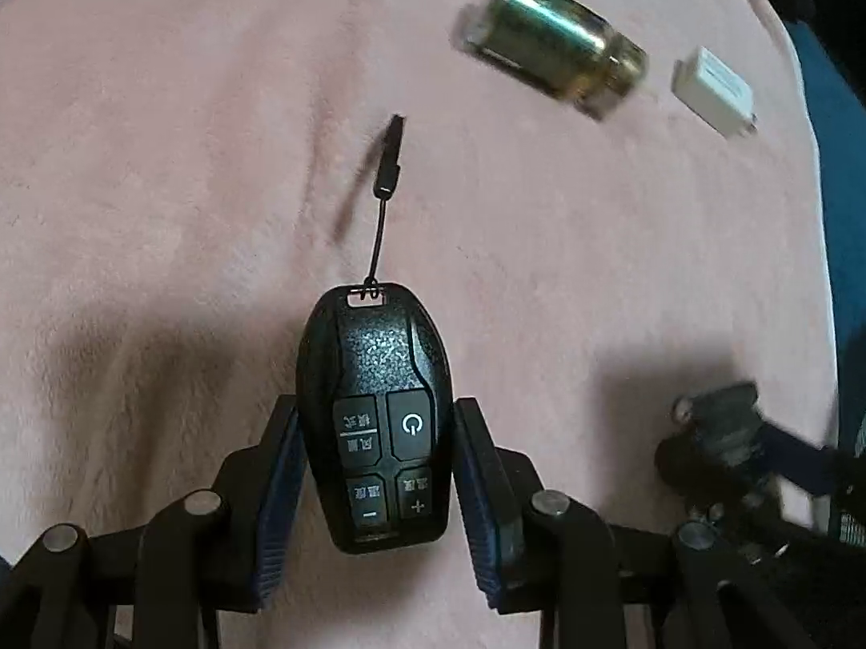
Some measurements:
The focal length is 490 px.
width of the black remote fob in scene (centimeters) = 3.4
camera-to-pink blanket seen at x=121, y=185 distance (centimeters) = 16.2
